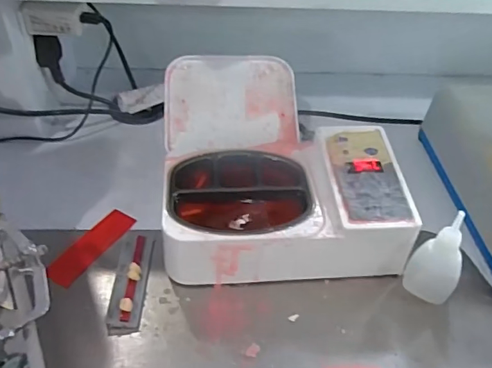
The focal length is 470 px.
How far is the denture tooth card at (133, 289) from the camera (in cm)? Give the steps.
Endpoints: (139, 231), (119, 335)
True span ≈ 8.0 cm
Span in the image = sqrt((139 - 119)^2 + (335 - 231)^2) = 106 px
Distance = focal length * true span / span in the image = 470 * 8.0 / 106 = 35.5 cm
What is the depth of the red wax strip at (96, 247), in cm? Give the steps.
Endpoints: (52, 281), (125, 214)
True span ≈ 8.0 cm
Span in the image = sqrt((125 - 52)^2 + (281 - 214)^2) = 99 px
Distance = focal length * true span / span in the image = 470 * 8.0 / 99 = 38.0 cm
